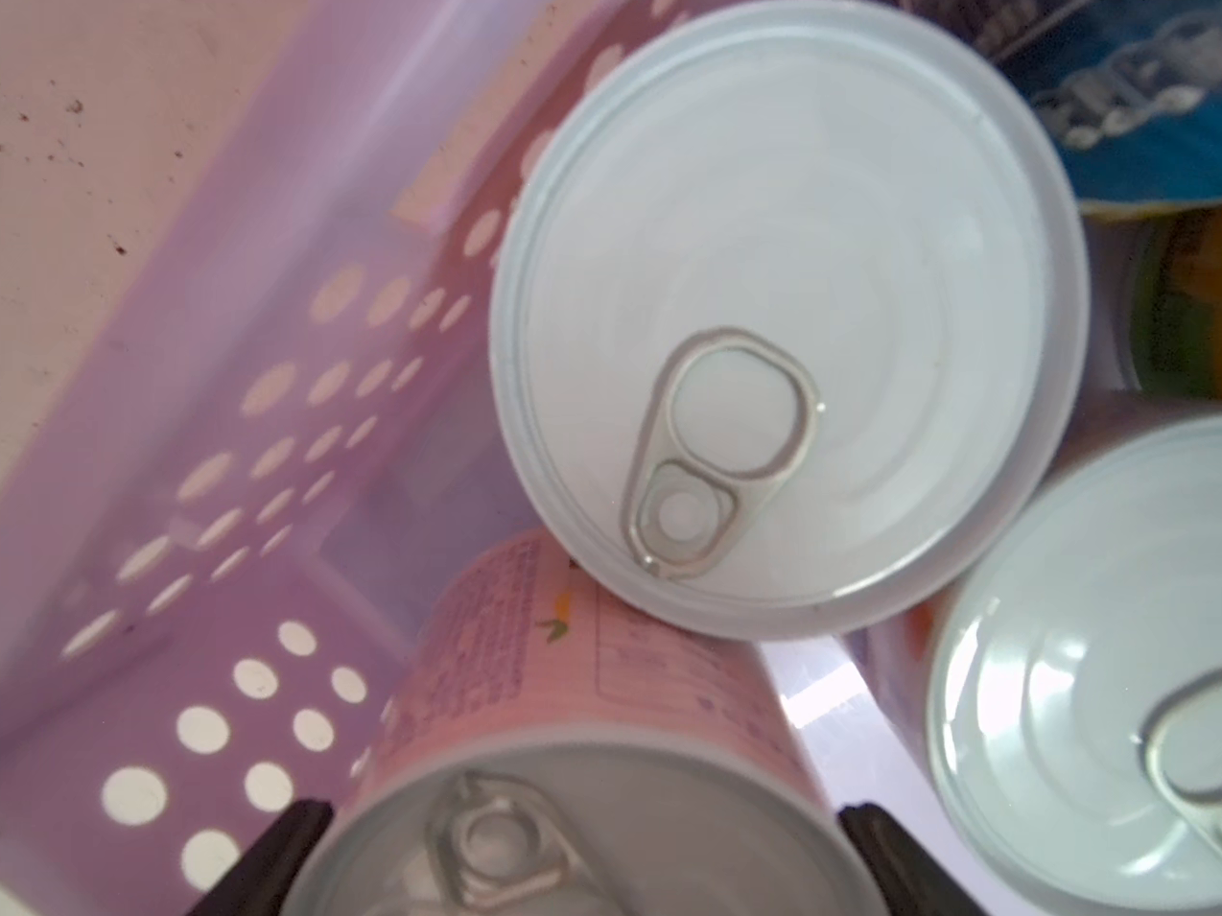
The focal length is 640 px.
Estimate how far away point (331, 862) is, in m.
0.07
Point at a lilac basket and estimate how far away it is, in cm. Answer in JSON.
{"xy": [306, 308], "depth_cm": 7.6}
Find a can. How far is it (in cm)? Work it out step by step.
Location: (791, 308)
Endpoints: (577, 107), (998, 528)
Size in the image = √((998 − 577)² + (528 − 107)²) = 595 px
Actual size ≈ 7.7 cm
Depth = focal length × actual size ÷ size in the image = 640 × 7.7 ÷ 595 = 8.3 cm
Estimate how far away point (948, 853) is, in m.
0.17
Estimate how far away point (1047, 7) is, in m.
0.07
